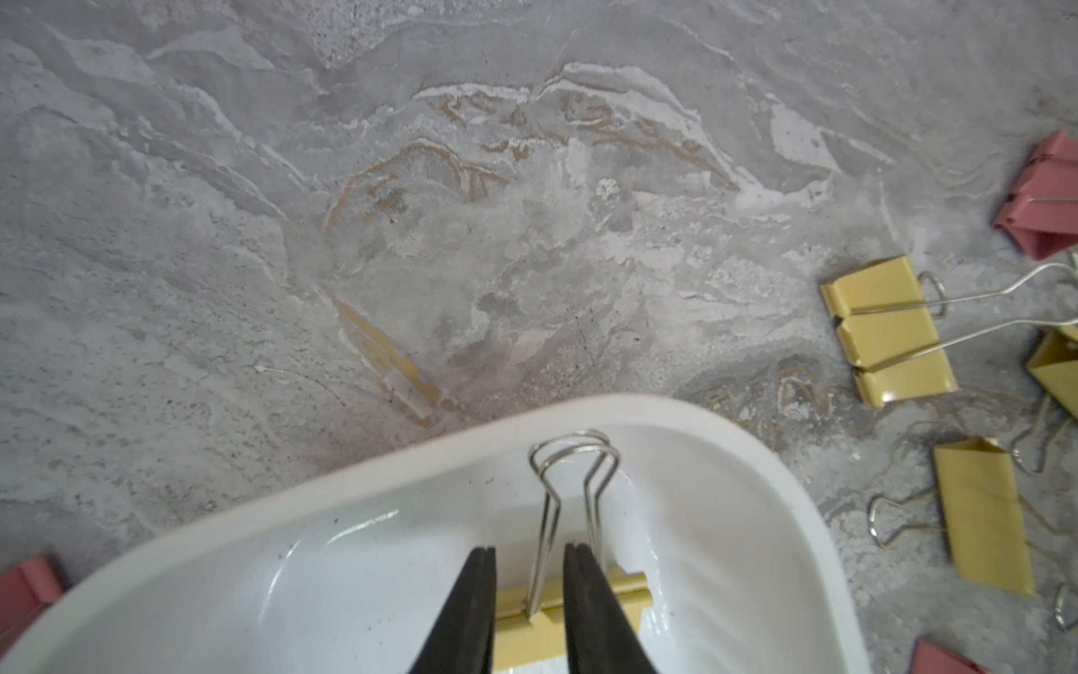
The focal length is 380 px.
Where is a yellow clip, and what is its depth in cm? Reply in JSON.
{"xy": [885, 335], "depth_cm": 14.5}
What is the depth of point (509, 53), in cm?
13.8
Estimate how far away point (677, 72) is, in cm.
14.7
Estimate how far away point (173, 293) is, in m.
0.119
